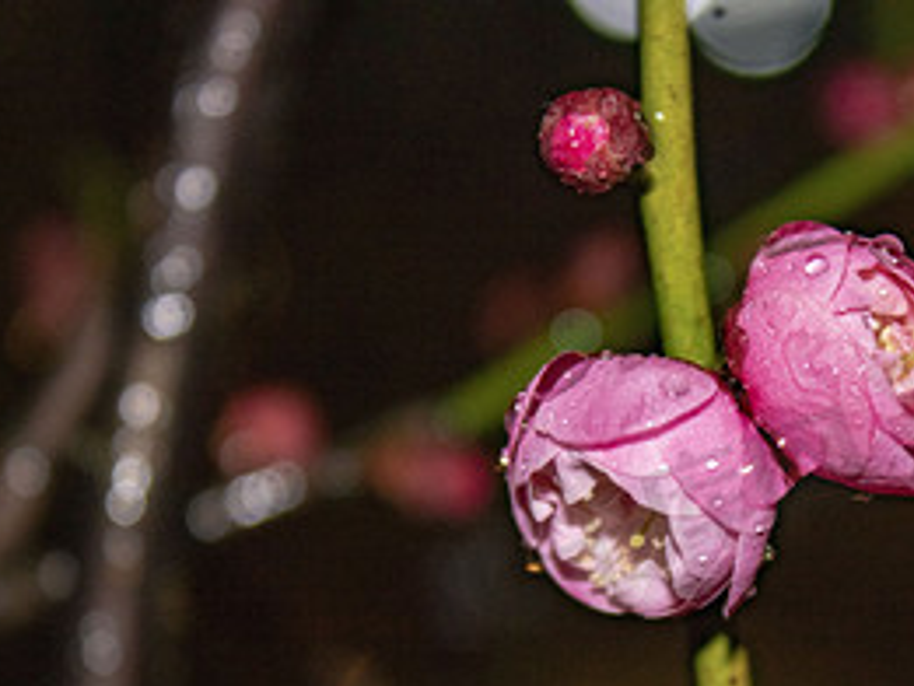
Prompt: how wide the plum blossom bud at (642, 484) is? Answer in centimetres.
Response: 1.6

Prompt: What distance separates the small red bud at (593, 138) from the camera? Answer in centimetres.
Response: 14.1

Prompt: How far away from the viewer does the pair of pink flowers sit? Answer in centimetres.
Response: 14.6

